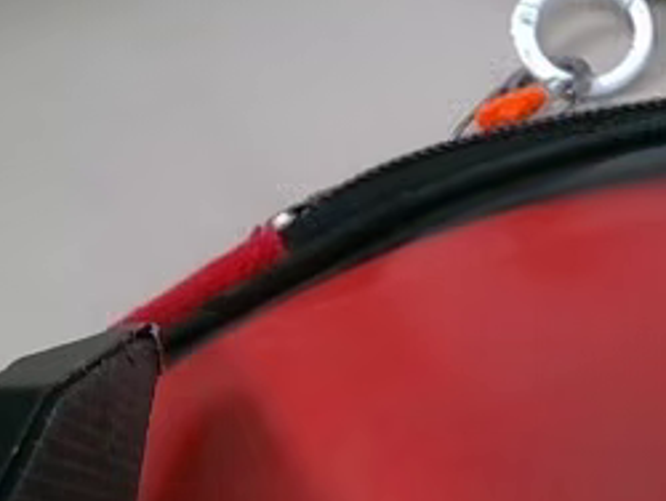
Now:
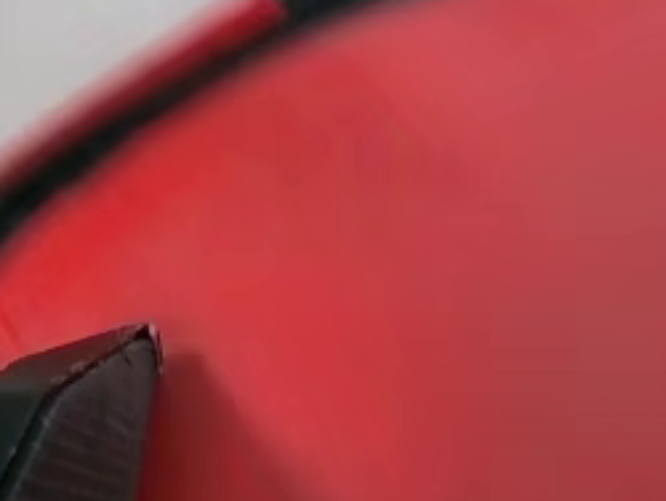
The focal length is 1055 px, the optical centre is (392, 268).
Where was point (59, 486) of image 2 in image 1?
on the gripper
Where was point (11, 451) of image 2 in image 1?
on the gripper
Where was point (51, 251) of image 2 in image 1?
out of view
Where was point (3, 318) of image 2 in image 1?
out of view
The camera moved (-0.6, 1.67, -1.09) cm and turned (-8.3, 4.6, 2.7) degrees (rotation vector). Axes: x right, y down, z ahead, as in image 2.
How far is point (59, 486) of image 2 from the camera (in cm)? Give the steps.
In image 1: it moves with the camera, so can't triangulate
Estimated depth ≈ 7.5 cm
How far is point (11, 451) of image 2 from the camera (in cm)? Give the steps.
In image 1: it moves with the camera, so can't triangulate
Estimated depth ≈ 7.0 cm
